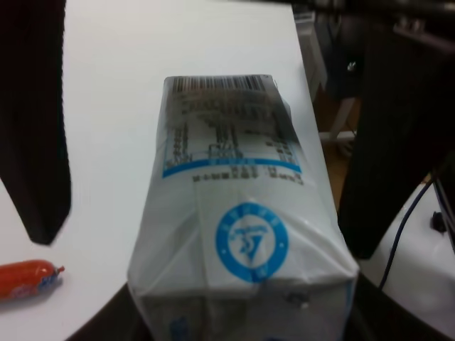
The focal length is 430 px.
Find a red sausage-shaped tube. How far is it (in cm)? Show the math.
Pixel: (25, 276)
Edge pixels: (28, 261), (34, 296)
Span in pixels = √((34 − 28)² + (296 − 261)²) = 36 px
True span ≈ 2.8 cm
Depth = focal length × true span ÷ span in pixels = 430 × 2.8 ÷ 36 = 33.4 cm
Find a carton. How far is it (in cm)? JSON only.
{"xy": [235, 213], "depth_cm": 8.2}
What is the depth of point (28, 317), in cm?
35.3
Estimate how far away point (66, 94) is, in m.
0.470
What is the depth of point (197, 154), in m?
0.097
